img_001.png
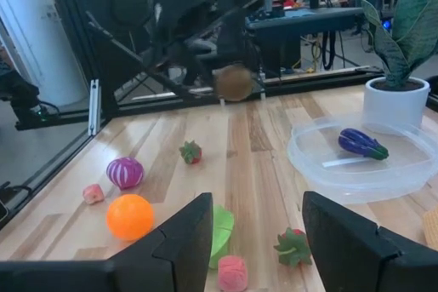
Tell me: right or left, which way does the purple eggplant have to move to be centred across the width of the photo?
left
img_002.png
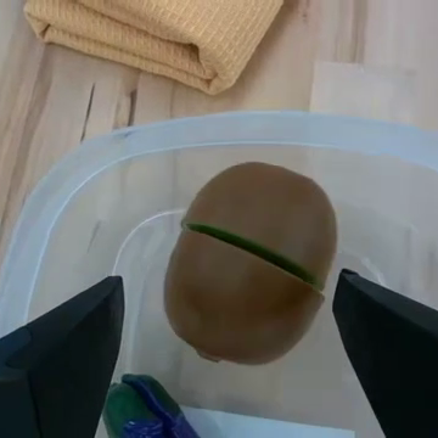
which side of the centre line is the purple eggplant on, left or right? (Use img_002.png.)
left
